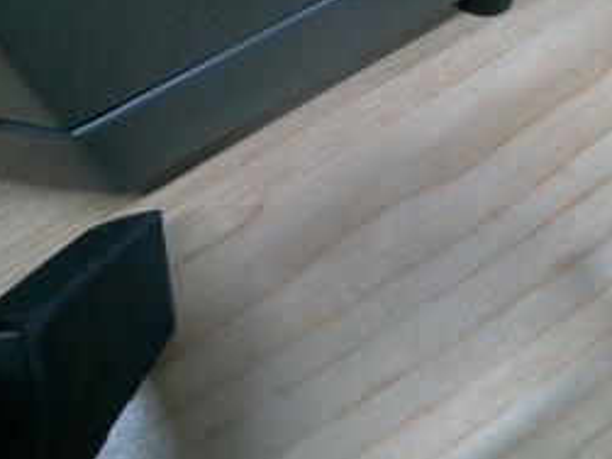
Prompt: Calculate the distance from the surface at x=227, y=374 to the surface at x=101, y=76. In millimeters, please. Use a full sentence.
Response: The distance separating the surface at x=227, y=374 and the surface at x=101, y=76 is roughly 51 millimeters.

Prompt: how far apart the surface at x=176, y=430 and the surface at x=227, y=416
In millimeters, please. Use a full sentence.
Response: As the crow flies, the surface at x=176, y=430 to the surface at x=227, y=416 is 8 millimeters.

Prompt: Do you think the surface at x=274, y=164 or the surface at x=176, y=430 is closer to the camera? Use a full sentence.
Response: Looking at the surface at x=274, y=164 and the surface at x=176, y=430, what sits nearer the lens is the surface at x=176, y=430.

Prompt: Guess how far the surface at x=101, y=76 is from the lens. In millimeters, please. Use a full sentence.
Response: The surface at x=101, y=76 lies at roughly 76 millimeters from the camera.

Prompt: The surface at x=306, y=413 is less than 40 millimeters from camera, true?
Response: No

